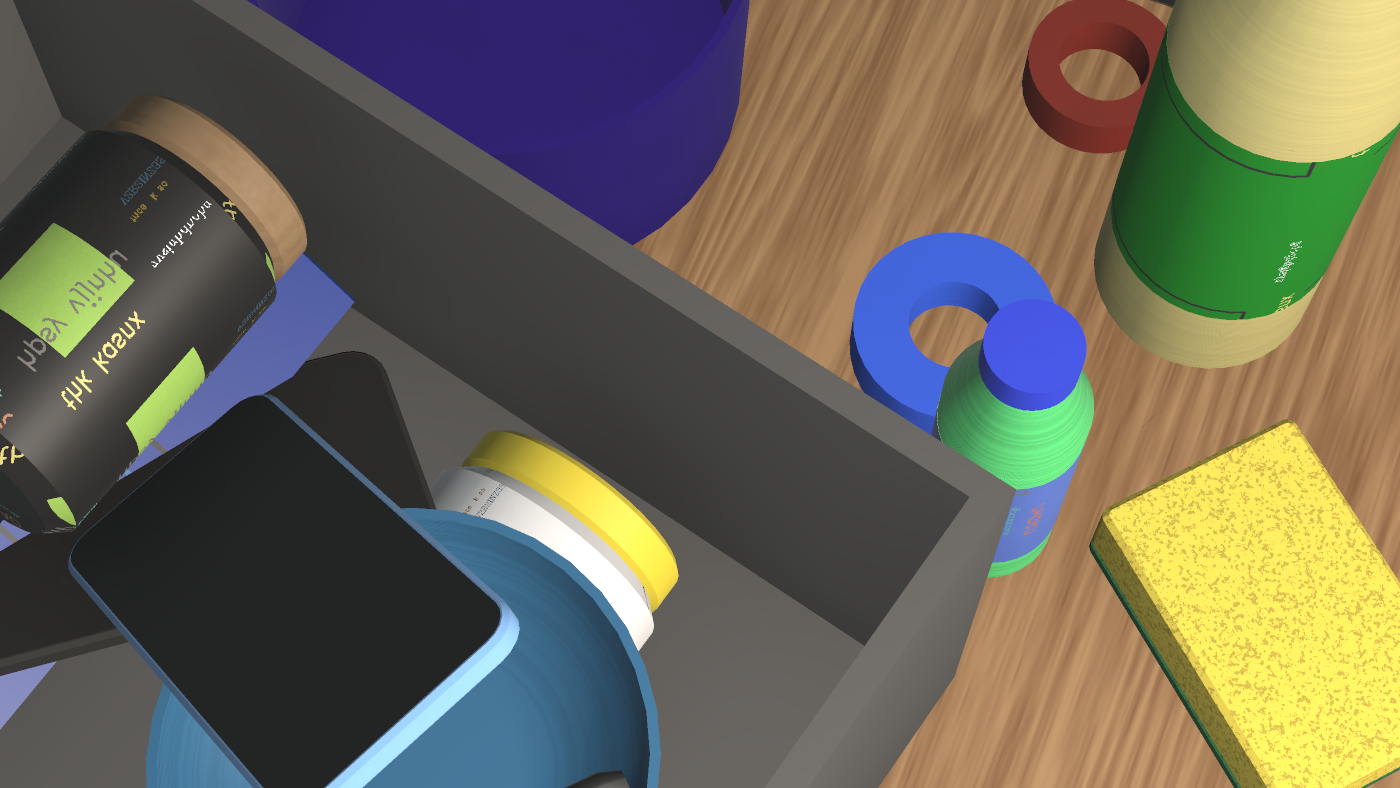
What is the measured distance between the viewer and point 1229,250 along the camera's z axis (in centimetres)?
85.1

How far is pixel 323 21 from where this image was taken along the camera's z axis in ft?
3.208

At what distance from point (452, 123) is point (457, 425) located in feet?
0.379

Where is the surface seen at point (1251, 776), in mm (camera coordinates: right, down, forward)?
(173, 120, 853)

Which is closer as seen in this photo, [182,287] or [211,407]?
[182,287]

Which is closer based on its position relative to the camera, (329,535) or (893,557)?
(329,535)

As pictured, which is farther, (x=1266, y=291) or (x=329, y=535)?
(x=1266, y=291)

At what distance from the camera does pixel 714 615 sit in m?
0.892

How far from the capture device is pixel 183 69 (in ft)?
2.764

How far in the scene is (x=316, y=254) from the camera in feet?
2.988

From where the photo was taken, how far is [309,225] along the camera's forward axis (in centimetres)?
89.0

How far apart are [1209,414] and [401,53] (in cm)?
31.2

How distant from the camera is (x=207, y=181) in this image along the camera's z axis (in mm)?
767

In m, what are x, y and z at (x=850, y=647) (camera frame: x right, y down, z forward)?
(0.049, 0.083, 0.889)

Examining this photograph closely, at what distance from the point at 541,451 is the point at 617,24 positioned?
8.36 inches

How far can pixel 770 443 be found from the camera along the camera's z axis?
79.1 centimetres

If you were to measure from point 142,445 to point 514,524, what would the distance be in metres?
0.115

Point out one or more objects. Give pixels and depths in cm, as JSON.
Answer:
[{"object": "jar", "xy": [126, 297], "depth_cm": 74.9}, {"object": "bottle", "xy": [1021, 417], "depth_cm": 79.7}]
